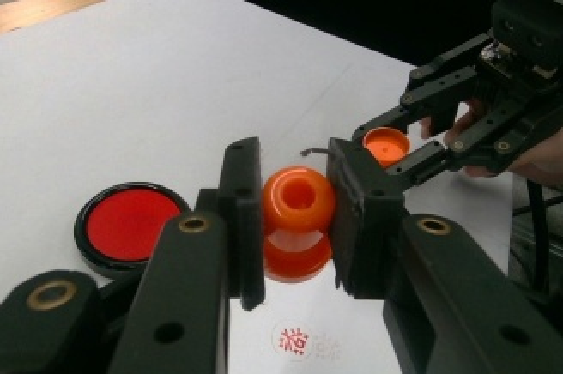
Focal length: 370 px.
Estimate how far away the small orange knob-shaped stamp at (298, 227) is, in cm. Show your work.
Actual size ≈ 3.1 cm
Edges: (298, 167), (298, 280)
Size in pixels = 280 − 167 = 113 px
Depth = focal length × actual size ÷ size in pixels = 370 × 3.1 ÷ 113 = 10.2 cm
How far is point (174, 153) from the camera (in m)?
0.291
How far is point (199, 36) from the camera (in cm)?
42.9
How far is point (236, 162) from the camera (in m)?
0.091
